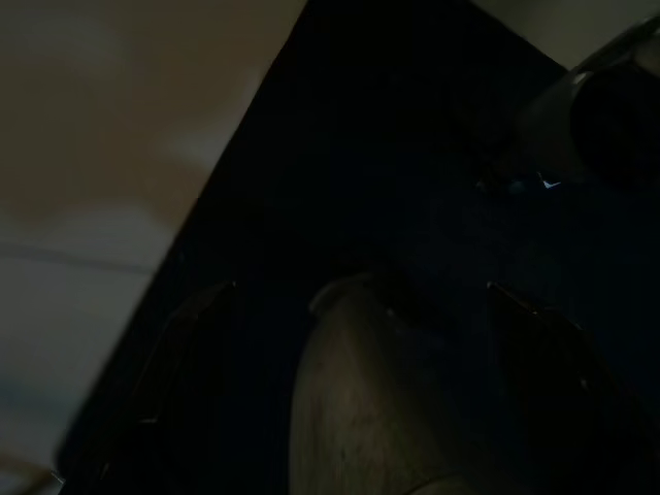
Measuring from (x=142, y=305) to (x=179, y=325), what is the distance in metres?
0.62

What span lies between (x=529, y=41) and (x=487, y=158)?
16.7 cm

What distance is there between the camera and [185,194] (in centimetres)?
58.3

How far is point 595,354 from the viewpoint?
0.246ft

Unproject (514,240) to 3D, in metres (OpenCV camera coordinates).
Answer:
(0.270, -0.008, 0.626)

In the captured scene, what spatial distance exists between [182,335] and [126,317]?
2.082ft

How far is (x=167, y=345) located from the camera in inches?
3.02

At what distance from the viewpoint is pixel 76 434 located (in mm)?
663

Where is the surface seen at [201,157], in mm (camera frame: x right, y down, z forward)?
(-183, -123, 576)

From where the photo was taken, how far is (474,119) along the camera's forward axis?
0.60 m

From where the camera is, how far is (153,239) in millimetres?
615

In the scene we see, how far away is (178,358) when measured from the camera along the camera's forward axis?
75 mm

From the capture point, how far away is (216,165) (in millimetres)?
608

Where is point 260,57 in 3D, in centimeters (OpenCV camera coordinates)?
(-9.7, -24.9, 54.6)

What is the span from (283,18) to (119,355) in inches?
21.72

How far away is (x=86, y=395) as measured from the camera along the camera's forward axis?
0.66 meters
